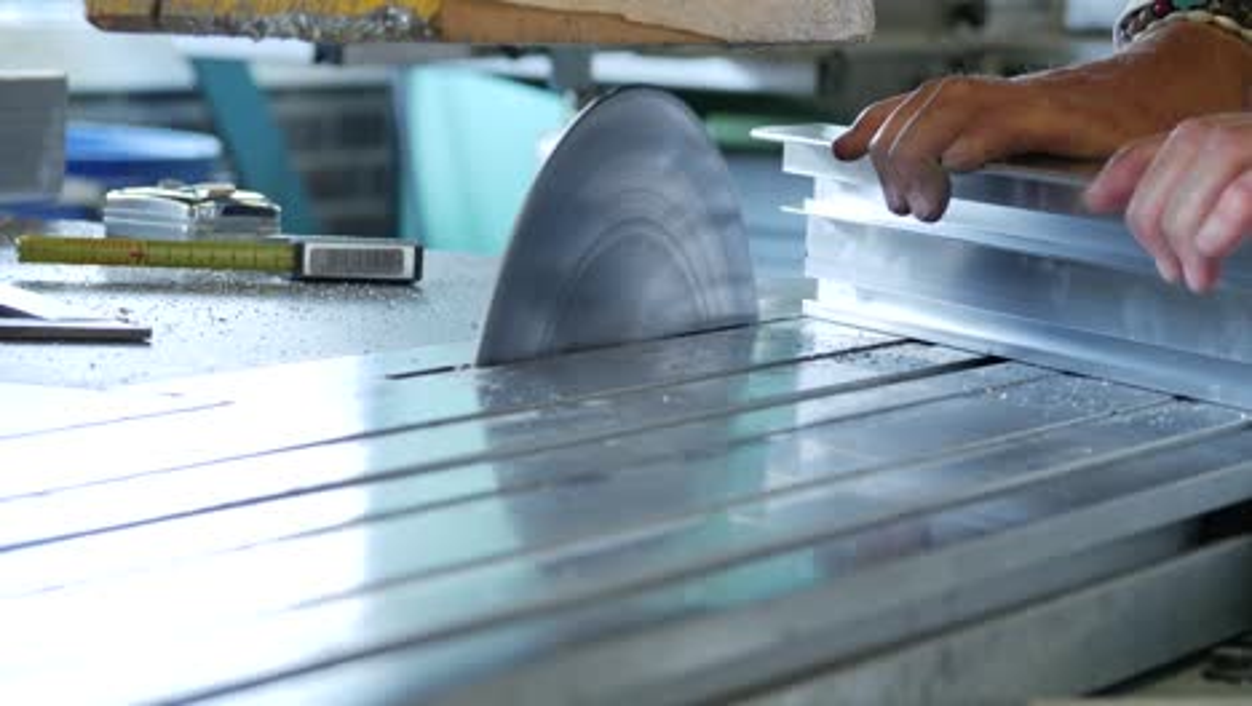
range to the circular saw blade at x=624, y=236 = 184 centimeters
